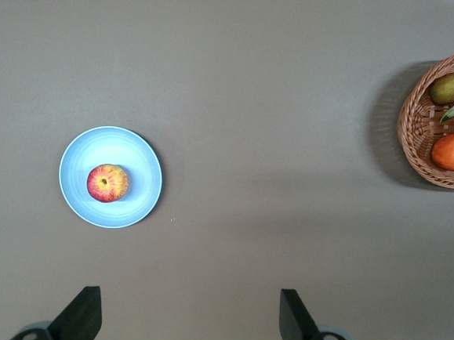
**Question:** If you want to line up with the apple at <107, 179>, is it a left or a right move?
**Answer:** left

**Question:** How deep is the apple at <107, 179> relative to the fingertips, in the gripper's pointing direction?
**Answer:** approx. 39.1 cm

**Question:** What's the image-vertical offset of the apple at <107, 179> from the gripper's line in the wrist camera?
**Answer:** up 4.9 cm

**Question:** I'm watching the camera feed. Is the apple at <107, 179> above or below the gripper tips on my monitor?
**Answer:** above

